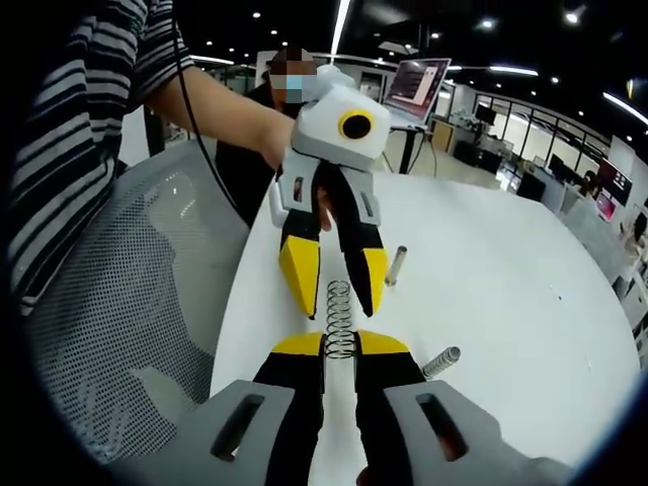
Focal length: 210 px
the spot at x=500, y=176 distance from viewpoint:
359 cm
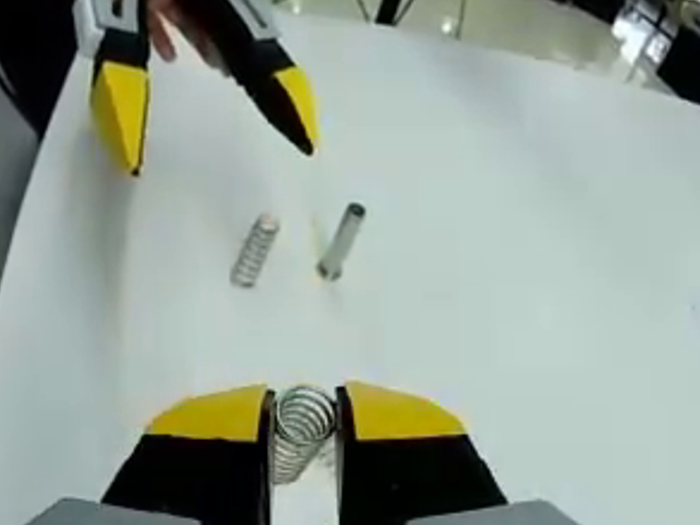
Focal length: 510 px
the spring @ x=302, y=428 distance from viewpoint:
12 cm
